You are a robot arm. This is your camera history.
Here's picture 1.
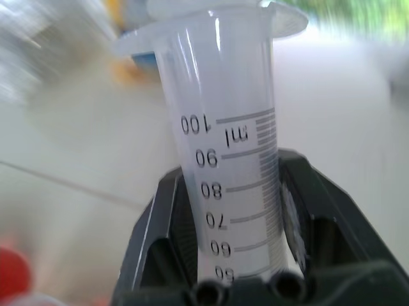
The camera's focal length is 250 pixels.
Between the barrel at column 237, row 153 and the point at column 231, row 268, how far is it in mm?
~39 mm

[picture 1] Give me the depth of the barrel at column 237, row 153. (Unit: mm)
71 mm from the camera.

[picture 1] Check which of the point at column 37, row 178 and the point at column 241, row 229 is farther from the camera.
The point at column 37, row 178 is deeper.

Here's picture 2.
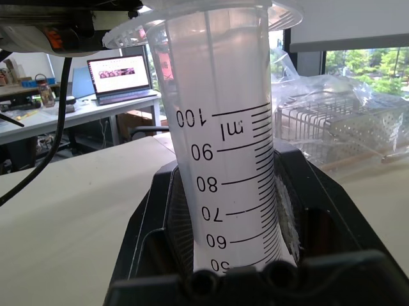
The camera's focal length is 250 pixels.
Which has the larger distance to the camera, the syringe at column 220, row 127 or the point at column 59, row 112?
It would be the point at column 59, row 112.

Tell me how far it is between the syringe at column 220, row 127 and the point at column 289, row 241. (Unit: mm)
Roughly 39 mm.

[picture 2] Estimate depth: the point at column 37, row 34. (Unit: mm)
The camera is 132 mm from the point at column 37, row 34.

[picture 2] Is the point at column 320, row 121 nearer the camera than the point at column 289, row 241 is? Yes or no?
No

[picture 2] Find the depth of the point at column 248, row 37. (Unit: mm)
Roughly 66 mm.

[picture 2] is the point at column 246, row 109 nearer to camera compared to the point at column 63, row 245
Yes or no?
Yes

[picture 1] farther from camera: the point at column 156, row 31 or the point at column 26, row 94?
Probably the point at column 26, row 94.

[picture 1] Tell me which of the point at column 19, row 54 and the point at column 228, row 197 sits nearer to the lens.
The point at column 228, row 197.

